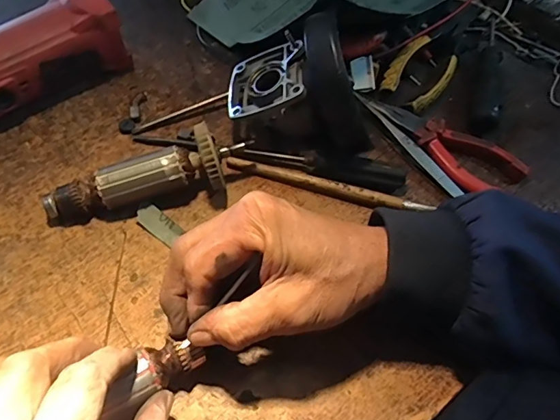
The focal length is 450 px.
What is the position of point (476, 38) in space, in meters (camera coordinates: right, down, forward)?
(0.210, -0.183, 0.481)

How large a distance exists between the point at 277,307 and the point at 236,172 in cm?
15.9

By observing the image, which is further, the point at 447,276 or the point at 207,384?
the point at 207,384

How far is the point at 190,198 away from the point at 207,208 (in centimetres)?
1.7

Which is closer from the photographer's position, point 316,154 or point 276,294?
point 276,294

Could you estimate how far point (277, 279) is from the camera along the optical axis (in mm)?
241

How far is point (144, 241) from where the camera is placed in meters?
0.329

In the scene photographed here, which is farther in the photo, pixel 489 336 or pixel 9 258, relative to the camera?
pixel 9 258

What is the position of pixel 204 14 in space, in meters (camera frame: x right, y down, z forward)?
(-0.079, -0.205, 0.468)

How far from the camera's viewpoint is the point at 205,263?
0.241m

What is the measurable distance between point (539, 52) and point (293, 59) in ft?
0.904

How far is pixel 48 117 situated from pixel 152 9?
17.7cm

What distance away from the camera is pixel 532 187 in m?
0.372

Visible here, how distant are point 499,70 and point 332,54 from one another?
0.220 meters

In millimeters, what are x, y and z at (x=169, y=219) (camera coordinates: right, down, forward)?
(-82, 7, 335)

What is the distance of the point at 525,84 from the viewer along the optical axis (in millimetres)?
445

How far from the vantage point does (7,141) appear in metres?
0.377

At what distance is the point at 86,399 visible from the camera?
19.1cm

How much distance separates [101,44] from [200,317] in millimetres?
266

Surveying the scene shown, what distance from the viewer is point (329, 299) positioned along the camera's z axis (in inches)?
9.43

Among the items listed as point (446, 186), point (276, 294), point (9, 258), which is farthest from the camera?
point (446, 186)

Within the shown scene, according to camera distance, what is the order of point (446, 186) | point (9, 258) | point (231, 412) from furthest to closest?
point (446, 186) → point (9, 258) → point (231, 412)

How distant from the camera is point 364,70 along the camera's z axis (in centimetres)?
40.6
